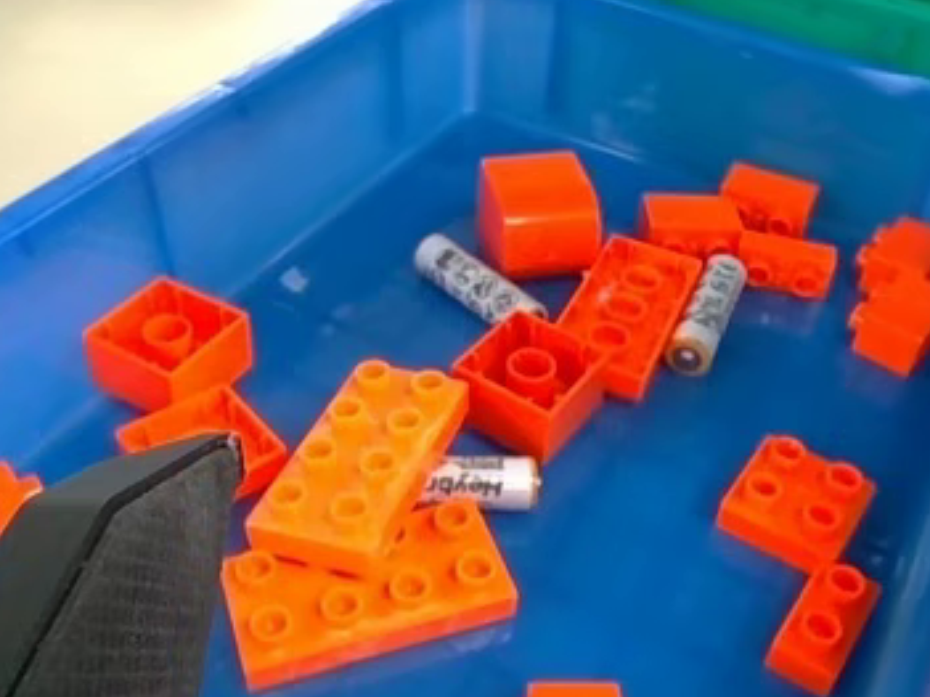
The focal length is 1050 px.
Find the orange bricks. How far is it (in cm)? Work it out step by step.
Position in the image: (353, 462)
Opposite edges: (305, 435), (417, 496)
Span in pixels = √((417 - 305)² + (496 - 435)²) = 128 px
Real span ≈ 2.9 cm
Depth = focal length · real span / span in pixels = 1050 · 2.9 / 128 = 23.8 cm
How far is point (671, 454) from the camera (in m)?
0.27
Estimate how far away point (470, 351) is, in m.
0.27
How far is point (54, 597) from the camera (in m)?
0.07
